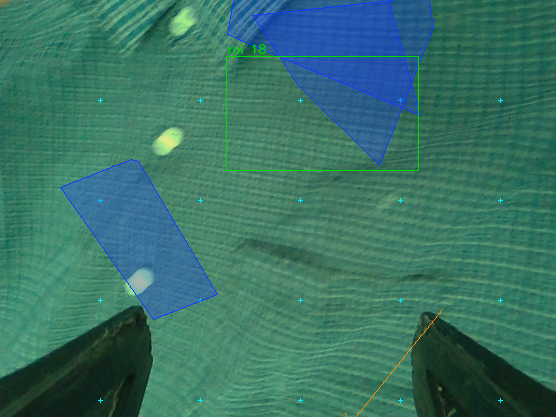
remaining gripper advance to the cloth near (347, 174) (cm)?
8.7 centimetres.

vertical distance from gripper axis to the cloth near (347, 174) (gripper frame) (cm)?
Up 1.0 centimetres.

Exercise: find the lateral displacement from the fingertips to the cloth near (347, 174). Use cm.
Right 3.2 centimetres.

